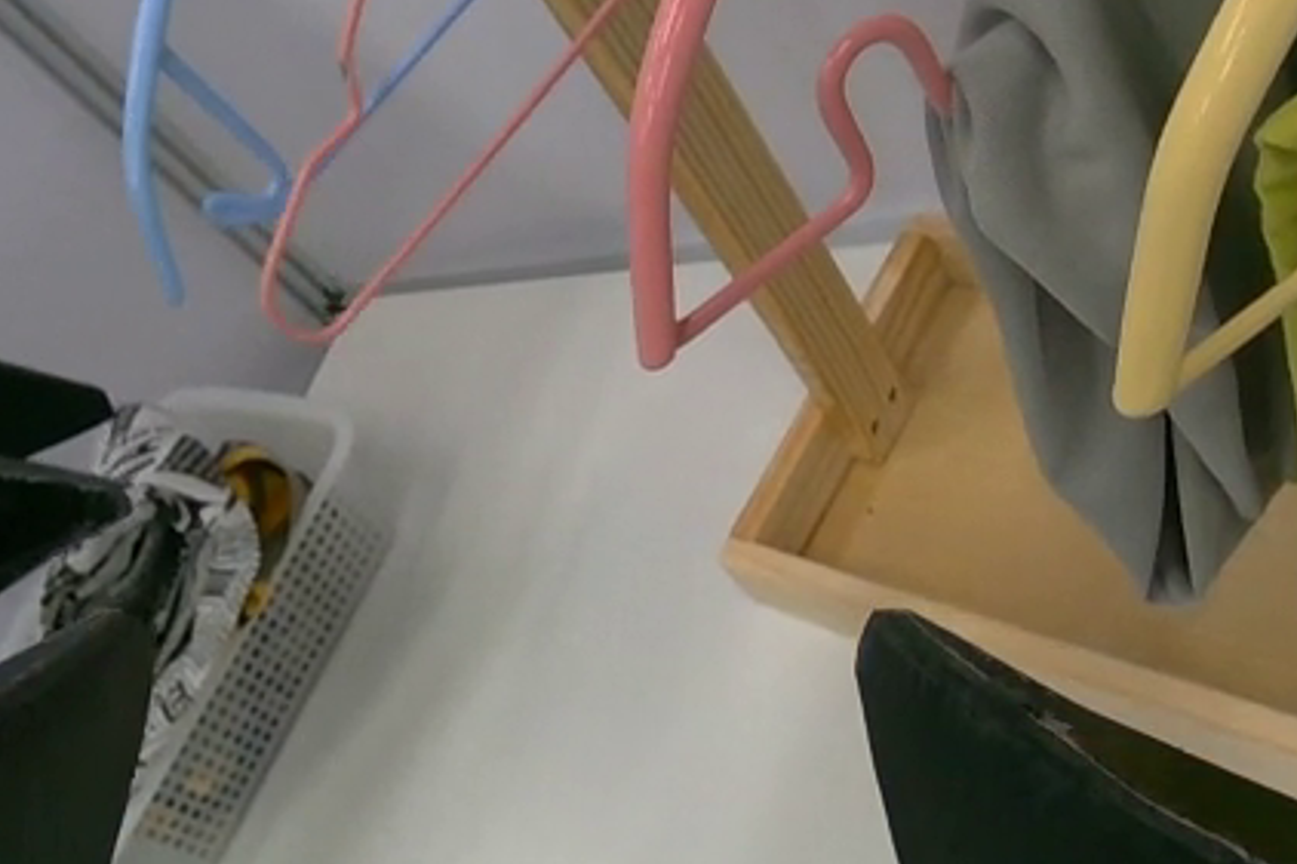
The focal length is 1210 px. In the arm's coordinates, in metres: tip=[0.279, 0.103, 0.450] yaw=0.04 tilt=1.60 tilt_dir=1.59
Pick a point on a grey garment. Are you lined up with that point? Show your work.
Grey garment: pixel (1117, 182)
Going straight down, the gripper lands: below the picture
Error right in the picture ≈ 0.094 m
Error up in the picture ≈ 0.112 m
Picture right, in the arm's axes = (cos(yaw), sin(yaw)) = (cos(0.04), sin(0.04)) = (0.999, 0.040)
Picture up, in the arm's axes = (-sin(yaw), cos(yaw)) = (-0.040, 0.999)
Move = error right * picture right + error up * picture up = 0.094 * (0.999, 0.040) + 0.112 * (-0.040, 0.999) = (0.089, 0.116) m
Goal = tip + move = (0.279, 0.103) + (0.089, 0.116) = (0.368, 0.219) m
Distance to move = sqrt(0.089^2 + 0.116^2) = 0.146 m
Lined up (within 0.02 m)? 0.146 >= 0.02, so no
